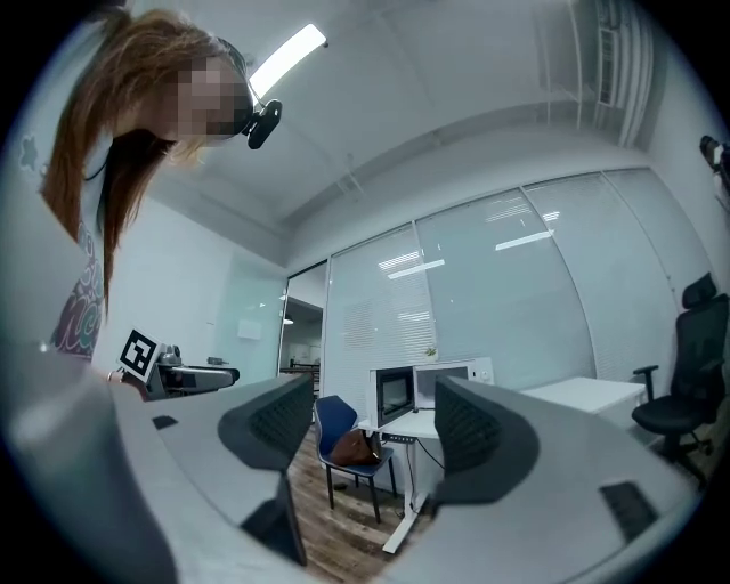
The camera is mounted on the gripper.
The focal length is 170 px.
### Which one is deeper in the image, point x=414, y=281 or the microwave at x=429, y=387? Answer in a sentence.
I think point x=414, y=281.

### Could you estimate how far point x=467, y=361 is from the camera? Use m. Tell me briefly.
Around 0.77 m.

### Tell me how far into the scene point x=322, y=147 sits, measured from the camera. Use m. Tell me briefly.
Roughly 1.72 m from the viewpoint.

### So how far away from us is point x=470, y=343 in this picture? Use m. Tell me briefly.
Around 1.03 m.

